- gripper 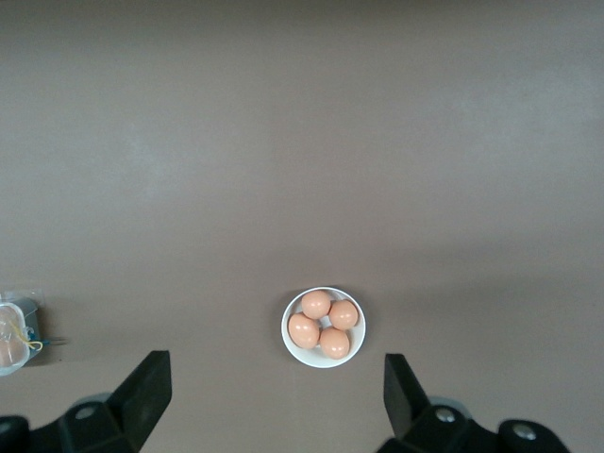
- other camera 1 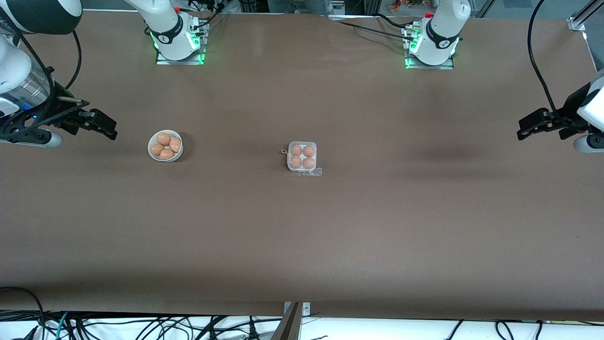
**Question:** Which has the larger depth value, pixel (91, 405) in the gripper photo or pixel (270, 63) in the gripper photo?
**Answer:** pixel (270, 63) in the gripper photo

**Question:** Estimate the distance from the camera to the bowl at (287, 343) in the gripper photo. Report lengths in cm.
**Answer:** 52.3

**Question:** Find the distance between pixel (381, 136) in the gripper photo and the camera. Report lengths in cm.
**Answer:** 53.5

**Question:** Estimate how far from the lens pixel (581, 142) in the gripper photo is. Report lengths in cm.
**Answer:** 53.3

